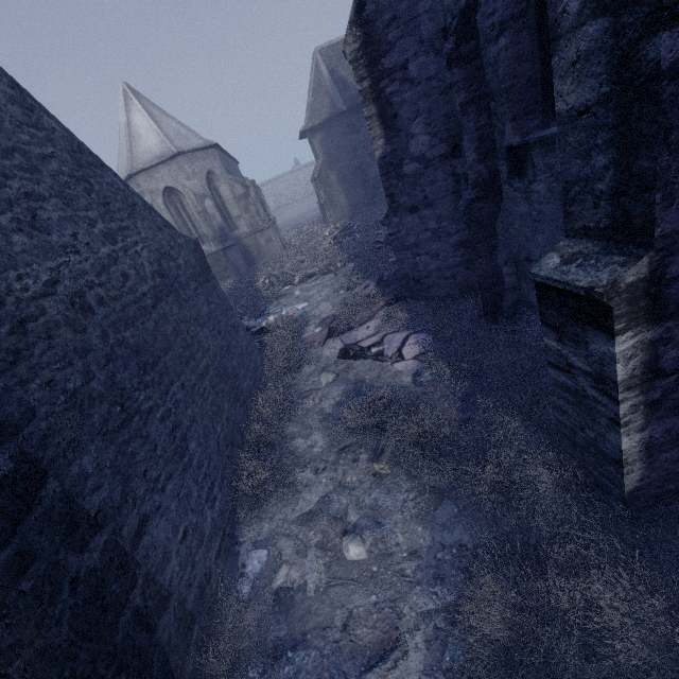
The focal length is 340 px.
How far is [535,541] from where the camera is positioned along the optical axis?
104 inches

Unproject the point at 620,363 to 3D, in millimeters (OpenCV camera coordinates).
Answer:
(1631, 139, 1974)

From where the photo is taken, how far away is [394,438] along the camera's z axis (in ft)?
13.3

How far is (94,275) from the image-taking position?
354cm

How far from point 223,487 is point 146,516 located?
1.35 metres

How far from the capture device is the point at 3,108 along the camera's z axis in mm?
3203

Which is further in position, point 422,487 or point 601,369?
point 422,487

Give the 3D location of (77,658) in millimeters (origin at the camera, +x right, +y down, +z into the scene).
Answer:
(-1412, 1721, 1833)

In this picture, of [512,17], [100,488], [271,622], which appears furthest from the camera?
[512,17]

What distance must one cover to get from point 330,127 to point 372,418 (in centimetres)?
2554

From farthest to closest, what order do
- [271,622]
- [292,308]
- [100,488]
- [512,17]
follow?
[292,308] > [512,17] > [271,622] > [100,488]

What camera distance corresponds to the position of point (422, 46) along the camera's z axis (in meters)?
5.01

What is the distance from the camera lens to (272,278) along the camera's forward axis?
16.5m

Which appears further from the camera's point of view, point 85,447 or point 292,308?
point 292,308

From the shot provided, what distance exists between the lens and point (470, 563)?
107 inches

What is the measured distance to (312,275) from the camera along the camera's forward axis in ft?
47.7

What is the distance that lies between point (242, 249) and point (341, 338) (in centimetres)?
1607

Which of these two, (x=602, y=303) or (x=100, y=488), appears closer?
(x=602, y=303)

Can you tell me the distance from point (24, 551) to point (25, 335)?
1555 mm

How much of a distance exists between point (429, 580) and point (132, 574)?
2.31 meters

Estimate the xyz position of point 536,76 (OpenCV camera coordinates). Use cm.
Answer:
(228, -305, 394)

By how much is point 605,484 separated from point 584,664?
3.90 ft

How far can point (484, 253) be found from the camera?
5316mm
